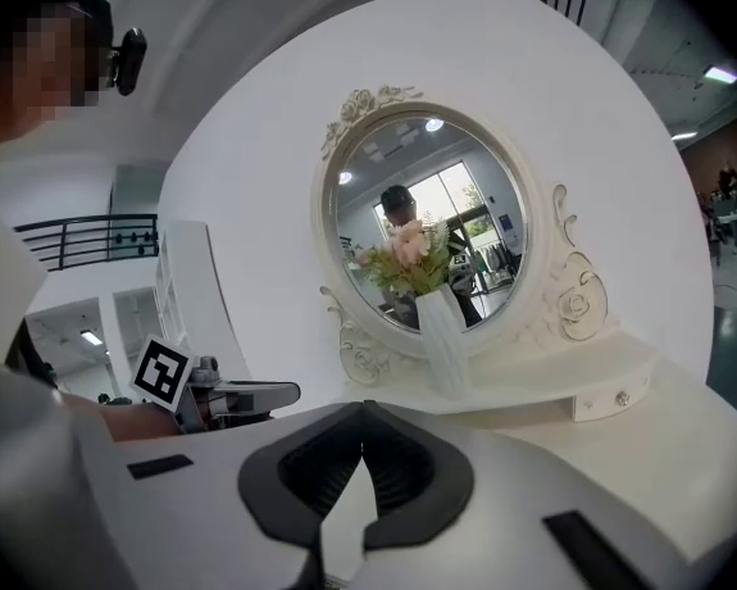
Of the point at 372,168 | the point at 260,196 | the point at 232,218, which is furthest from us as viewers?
the point at 232,218

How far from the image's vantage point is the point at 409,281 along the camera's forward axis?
34.5 cm

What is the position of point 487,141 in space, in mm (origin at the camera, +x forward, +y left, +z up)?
(311, -247, 321)

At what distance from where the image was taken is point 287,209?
60.5 cm

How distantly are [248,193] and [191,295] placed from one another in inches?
23.27

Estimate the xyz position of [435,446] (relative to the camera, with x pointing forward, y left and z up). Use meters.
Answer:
(0.058, -0.025, -0.055)

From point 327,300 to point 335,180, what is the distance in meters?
0.33

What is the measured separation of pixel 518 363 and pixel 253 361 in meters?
1.07

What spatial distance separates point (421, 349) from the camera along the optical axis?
42.0cm

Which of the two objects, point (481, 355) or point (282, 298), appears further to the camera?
point (282, 298)

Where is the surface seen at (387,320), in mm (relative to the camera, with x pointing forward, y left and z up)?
(468, -47, -61)

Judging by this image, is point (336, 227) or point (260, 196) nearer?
point (336, 227)

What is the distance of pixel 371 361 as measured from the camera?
0.49 m

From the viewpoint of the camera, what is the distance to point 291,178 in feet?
1.90

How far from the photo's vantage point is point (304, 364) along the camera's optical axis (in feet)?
2.23

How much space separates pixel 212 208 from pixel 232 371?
3.025 ft

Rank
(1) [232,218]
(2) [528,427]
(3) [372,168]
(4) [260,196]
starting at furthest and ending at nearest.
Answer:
(1) [232,218] > (4) [260,196] > (3) [372,168] > (2) [528,427]

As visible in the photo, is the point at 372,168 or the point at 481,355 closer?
the point at 481,355

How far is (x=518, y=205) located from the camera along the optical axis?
31.8cm

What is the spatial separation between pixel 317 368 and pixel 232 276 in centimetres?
63.5

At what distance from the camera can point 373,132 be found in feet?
1.39

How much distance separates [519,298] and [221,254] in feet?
4.03

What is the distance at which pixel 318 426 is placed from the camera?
73mm
